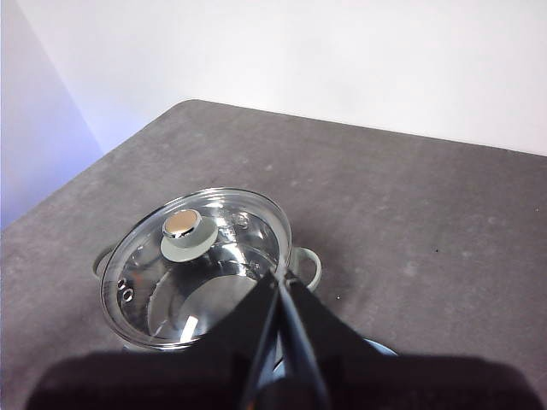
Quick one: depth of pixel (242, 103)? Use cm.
~102.6 centimetres
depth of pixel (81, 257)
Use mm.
~701 millimetres
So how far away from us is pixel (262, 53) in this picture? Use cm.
~88.2 centimetres
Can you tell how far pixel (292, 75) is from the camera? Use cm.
~88.0 centimetres
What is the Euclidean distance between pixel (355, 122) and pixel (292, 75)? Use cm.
~18.0 centimetres
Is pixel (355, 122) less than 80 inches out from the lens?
Yes
